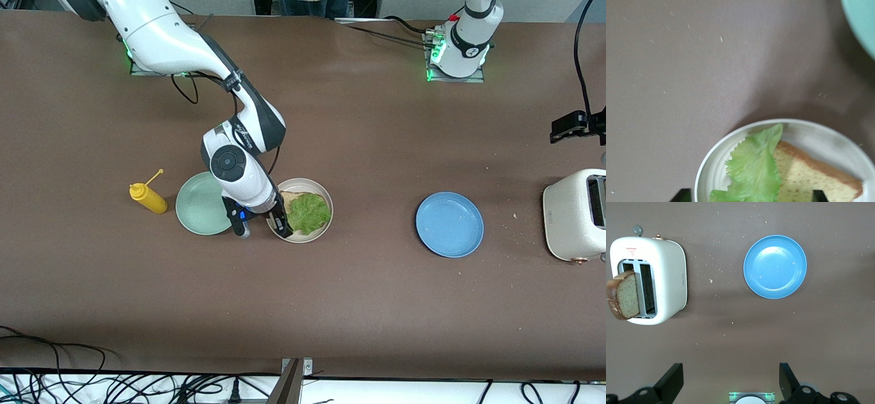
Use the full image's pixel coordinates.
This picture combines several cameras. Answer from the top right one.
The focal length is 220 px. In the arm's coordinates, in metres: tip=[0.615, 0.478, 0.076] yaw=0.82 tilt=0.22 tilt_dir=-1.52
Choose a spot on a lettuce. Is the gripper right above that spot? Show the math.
Lettuce: at (753, 199)
Spot straight below the gripper: (764, 166)
Offset right in the image ≈ -0.011 m
Offset up in the image ≈ -0.035 m
Image right, in the arm's axes = (cos(yaw), sin(yaw)) = (cos(0.82), sin(0.82)) = (0.682, 0.731)
Image up, in the arm's axes = (-sin(yaw), cos(yaw)) = (-0.731, 0.682)
Move = offset right × image right + offset up × image up = -0.011 × (0.682, 0.731) + (-0.035) × (-0.731, 0.682) = (0.018, -0.032) m
Target = tip + move = (0.615, 0.478) + (0.018, -0.032) = (0.633, 0.446) m
Distance to move = √(0.018² + (-0.032)²) = 0.037 m
Lined up (within 0.02 m)? 0.037 ≥ 0.02, so no
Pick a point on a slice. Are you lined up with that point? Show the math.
Slice: at (811, 183)
Spot straight below the gripper: (764, 166)
Offset right in the image ≈ 0.047 m
Offset up in the image ≈ -0.025 m
Image right, in the arm's axes = (cos(yaw), sin(yaw)) = (cos(0.82), sin(0.82)) = (0.682, 0.731)
Image up, in the arm's axes = (-sin(yaw), cos(yaw)) = (-0.731, 0.682)
Move = offset right × image right + offset up × image up = 0.047 × (0.682, 0.731) + (-0.025) × (-0.731, 0.682) = (0.050, 0.017) m
Target = tip + move = (0.615, 0.478) + (0.050, 0.017) = (0.665, 0.495) m
Distance to move = √(0.050² + 0.017²) = 0.053 m
Lined up (within 0.02 m)? 0.053 ≥ 0.02, so no
